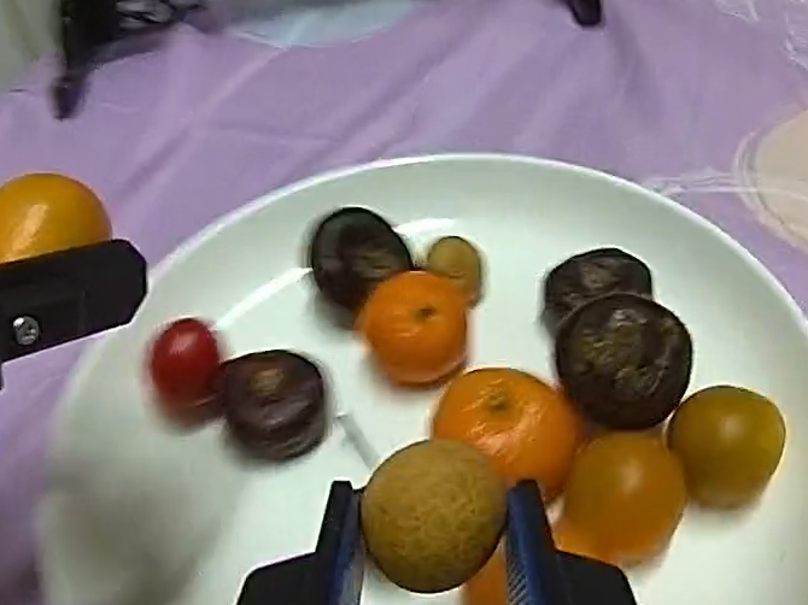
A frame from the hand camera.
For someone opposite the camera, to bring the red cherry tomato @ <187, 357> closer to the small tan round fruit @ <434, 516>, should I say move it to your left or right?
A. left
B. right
A. left
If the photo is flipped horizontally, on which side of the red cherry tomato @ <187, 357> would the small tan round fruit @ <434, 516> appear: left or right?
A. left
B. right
A. left
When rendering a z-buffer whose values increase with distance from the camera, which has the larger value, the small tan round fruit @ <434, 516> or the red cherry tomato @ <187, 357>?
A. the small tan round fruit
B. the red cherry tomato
B. the red cherry tomato
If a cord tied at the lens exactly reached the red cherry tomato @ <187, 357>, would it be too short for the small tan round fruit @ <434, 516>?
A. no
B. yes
A. no
